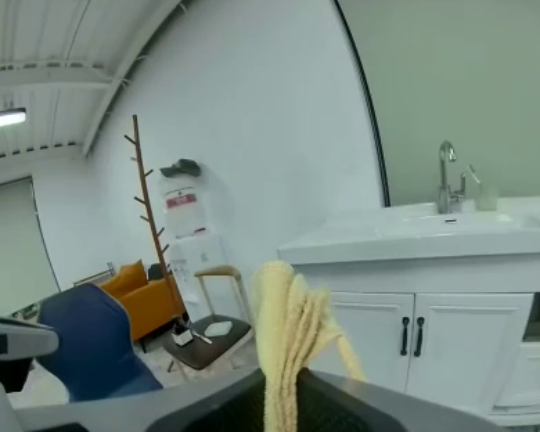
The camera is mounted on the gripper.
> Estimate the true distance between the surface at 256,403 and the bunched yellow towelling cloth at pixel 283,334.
around 3.6 cm
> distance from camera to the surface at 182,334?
around 81.3 cm
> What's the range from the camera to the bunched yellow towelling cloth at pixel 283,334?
around 8.8 cm
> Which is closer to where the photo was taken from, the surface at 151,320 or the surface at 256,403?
the surface at 256,403
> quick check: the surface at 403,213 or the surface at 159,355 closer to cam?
the surface at 403,213
